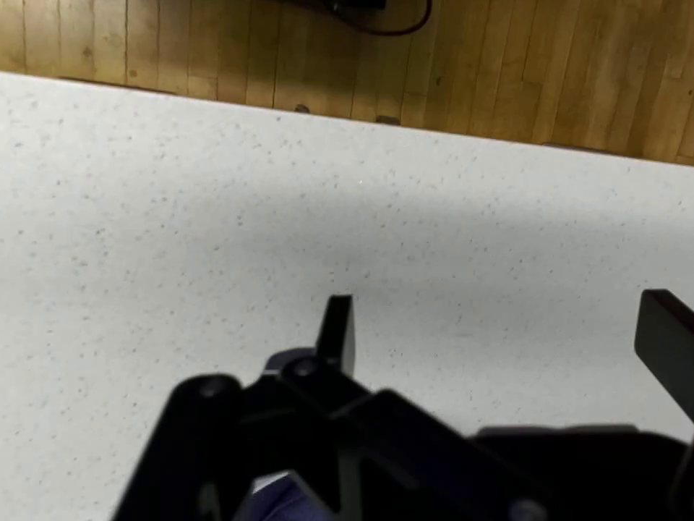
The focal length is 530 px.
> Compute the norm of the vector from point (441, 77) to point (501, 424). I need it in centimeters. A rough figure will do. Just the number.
105
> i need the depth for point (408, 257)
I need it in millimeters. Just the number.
393
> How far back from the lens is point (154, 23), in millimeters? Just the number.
1176
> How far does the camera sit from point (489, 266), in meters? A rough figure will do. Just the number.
0.41
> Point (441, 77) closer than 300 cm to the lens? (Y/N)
Y
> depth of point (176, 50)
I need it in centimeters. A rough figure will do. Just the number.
120
